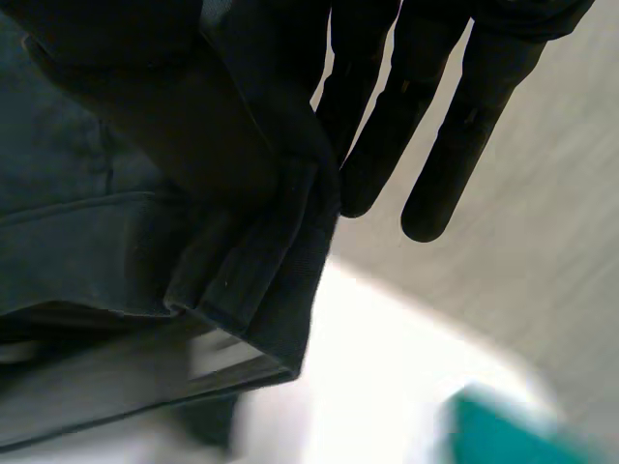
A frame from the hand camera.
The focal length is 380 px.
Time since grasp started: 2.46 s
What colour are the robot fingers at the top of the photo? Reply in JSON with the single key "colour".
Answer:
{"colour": "black"}
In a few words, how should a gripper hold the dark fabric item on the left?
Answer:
Pinch a folded edge gently.
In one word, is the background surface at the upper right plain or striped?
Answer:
Plain
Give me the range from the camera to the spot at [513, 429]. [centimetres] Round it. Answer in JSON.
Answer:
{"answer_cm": 34}
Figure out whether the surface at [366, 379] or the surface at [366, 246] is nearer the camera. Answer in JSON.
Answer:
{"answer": "surface at [366, 379]"}
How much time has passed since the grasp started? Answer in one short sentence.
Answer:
2.46 s have passed since the grasp started.
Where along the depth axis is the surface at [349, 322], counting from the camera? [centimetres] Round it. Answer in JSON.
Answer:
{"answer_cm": 49}
